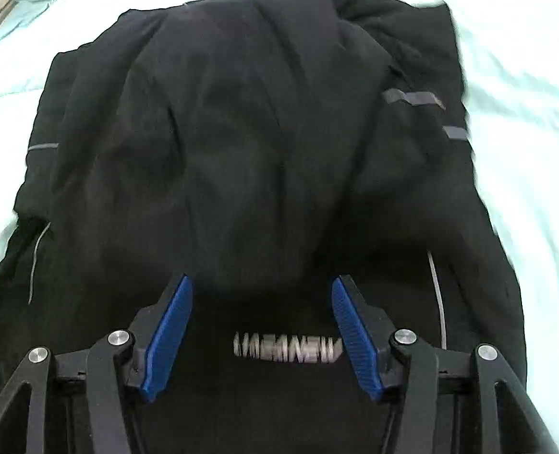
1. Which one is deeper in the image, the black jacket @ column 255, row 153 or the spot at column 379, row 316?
It would be the black jacket @ column 255, row 153.
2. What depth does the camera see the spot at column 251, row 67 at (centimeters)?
Around 16.6 cm.
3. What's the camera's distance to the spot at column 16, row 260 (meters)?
The spot at column 16, row 260 sits about 0.184 m away.
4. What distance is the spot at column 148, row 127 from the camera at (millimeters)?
It's 163 mm away.
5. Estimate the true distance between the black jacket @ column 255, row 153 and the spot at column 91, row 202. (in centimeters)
I get 10.9 cm.
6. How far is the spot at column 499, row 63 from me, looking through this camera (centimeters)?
Maybe 19.6 cm.
